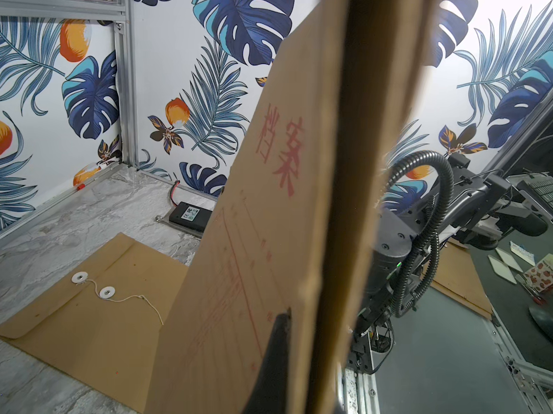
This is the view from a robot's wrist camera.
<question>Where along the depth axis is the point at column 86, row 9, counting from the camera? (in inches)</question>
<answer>I'd say 19.8in.</answer>
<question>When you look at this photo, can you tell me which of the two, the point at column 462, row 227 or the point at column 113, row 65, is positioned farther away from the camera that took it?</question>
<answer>It would be the point at column 113, row 65.</answer>
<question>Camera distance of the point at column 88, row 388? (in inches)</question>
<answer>Estimated at 15.8in.</answer>
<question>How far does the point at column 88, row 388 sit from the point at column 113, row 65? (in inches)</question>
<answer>It's about 27.1in.</answer>
